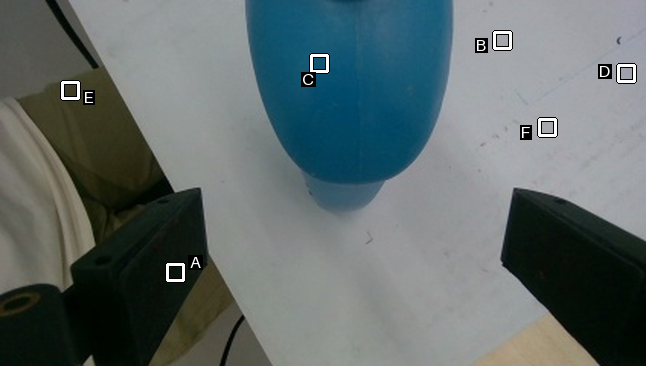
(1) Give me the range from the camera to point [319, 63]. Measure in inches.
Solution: 2.9
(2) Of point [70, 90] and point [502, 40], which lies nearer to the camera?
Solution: point [502, 40]
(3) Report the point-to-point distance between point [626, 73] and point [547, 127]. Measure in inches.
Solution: 2.8
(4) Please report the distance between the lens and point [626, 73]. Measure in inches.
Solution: 9.5
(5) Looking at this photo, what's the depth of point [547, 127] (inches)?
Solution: 9.3
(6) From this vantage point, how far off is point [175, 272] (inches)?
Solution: 3.1
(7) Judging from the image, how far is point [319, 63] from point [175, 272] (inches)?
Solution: 2.3
